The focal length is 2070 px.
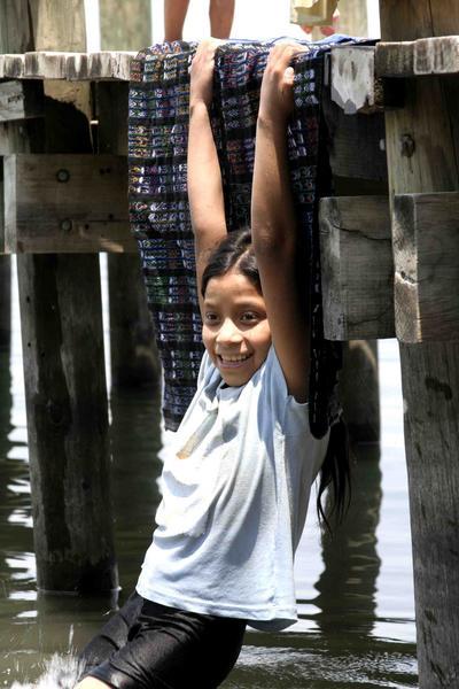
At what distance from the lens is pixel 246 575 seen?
191 inches

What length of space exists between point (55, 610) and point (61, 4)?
2.24 m

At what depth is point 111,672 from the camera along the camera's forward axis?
4.81 metres

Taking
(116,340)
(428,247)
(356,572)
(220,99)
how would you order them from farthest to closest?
1. (116,340)
2. (356,572)
3. (220,99)
4. (428,247)

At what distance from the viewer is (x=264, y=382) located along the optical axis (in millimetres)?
4965

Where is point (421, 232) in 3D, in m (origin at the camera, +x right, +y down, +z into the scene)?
(0.42, -0.24, 4.48)

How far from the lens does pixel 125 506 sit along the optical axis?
34.2 ft

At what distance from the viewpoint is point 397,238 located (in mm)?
4528

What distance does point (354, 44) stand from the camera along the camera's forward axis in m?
4.88

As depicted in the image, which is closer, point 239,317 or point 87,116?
point 239,317

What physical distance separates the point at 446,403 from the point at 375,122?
2.46ft

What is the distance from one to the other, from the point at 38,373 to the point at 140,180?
1.72 meters

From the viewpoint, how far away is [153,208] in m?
6.32

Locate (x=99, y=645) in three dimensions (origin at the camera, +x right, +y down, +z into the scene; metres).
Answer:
(-0.34, 0.79, 5.47)

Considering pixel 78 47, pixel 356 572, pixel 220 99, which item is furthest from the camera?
pixel 356 572

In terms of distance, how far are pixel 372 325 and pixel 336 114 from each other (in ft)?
1.95

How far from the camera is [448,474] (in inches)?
189

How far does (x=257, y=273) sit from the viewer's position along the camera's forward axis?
16.6 feet

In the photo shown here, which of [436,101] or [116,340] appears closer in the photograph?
[436,101]

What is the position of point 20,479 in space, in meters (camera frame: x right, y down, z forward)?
(-1.15, 0.74, 11.37)

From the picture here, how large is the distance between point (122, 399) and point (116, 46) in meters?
4.58

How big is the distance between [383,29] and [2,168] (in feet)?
11.6

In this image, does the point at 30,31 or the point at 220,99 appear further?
the point at 30,31
